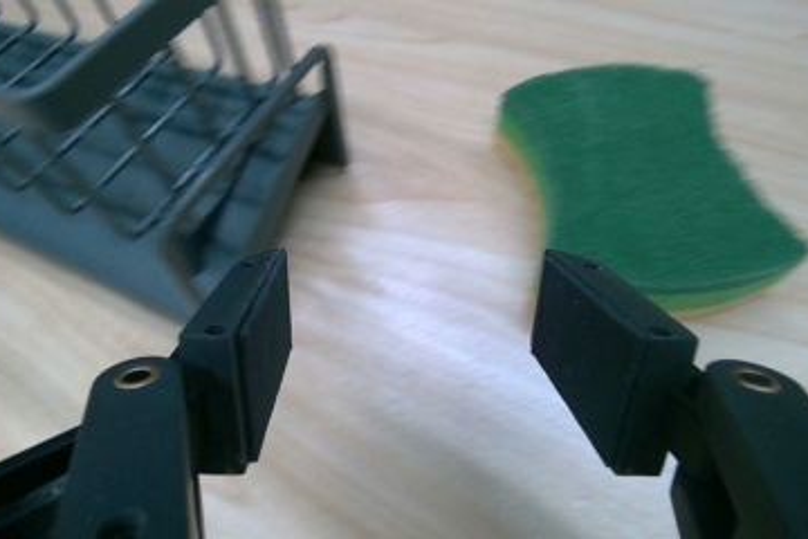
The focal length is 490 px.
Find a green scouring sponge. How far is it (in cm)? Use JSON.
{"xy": [654, 209], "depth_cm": 15.1}
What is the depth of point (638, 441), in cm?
7.7
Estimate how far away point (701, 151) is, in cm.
16.2
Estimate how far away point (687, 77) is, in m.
0.184
